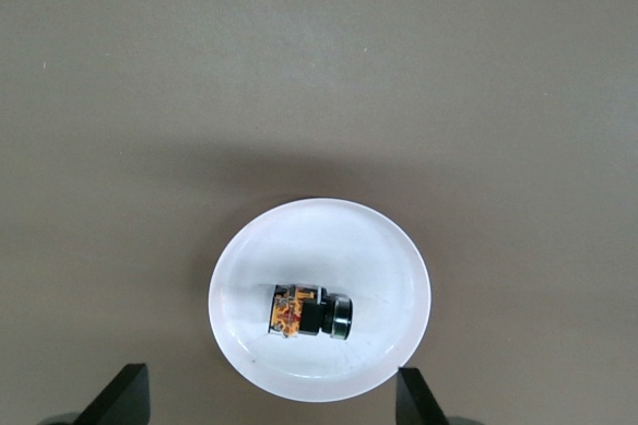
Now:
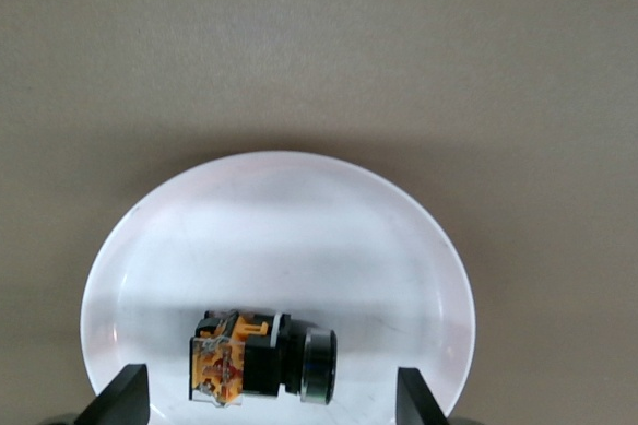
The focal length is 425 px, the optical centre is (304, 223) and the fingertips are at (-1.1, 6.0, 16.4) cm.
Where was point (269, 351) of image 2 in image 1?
[316, 307]
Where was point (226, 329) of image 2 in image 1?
[291, 294]
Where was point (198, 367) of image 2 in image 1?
[275, 314]
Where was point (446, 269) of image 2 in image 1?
[416, 267]
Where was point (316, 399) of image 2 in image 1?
[339, 336]
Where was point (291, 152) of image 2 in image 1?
[335, 199]
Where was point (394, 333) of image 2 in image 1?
[385, 304]
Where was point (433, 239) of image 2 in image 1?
[410, 250]
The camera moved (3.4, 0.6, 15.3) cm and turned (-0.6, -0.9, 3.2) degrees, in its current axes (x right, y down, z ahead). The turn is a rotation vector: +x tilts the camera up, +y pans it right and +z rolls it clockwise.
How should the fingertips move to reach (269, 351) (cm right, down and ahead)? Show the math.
Match in image 1: (316, 307)
Lens distortion: small
With the camera's turn undone = (316, 307) rotated by (0.6, 0.9, -3.2) degrees = (327, 301)
Disparity in x = 327 - 269 = 58 px
Pixels from centre = 327 - 304 = 23 px
Depth = (focal length * move right - pixels from centre * move ahead) / disparity = (425 * 3.4 - 23 * 15.3) / 58 = (1445 - 351.9) / 58 = 1093.1 / 58 = 18.8 cm
Right of the camera = (x - centre x) * depth / focal length = (269 - 304) * 18.8 / 425 = -1.5 cm
Down from the camera = (y - centre y) * depth / focal length = (351 - 223) * 18.8 / 425 = 5.7 cm
Offset = (right, down, depth) - fingertips = (-1.5, 5.7, 18.8) - (-1.1, 6.0, 16.4) = (-0.4, -0.3, 2.4) cm
Between the fingers? no
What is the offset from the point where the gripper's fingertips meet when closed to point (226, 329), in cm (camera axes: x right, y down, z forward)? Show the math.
Match in image 1: (291, 294)
Lens distortion: small
With the camera's turn undone = (291, 294) rotated by (0.6, 0.9, -3.2) degrees = (302, 290)
Disparity in x = 302 - 226 = 76 px
Pixels from centre = 302 - 304 = -2 px
Depth = (focal length * move right - pixels from centre * move ahead) / disparity = (425 * 3.4 - (-2) * 15.3) / 76 = (1445 - (-30.6)) / 76 = 1475.6 / 76 = 19.4 cm
Right of the camera = (x - centre x) * depth / focal length = (226 - 304) * 19.4 / 425 = -3.6 cm
Down from the camera = (y - centre y) * depth / focal length = (329 - 223) * 19.4 / 425 = 4.8 cm
Offset = (right, down, depth) - fingertips = (-3.6, 4.8, 19.4) - (-1.1, 6.0, 16.4) = (-2.5, -1.2, 3.0) cm
Between the fingers? no
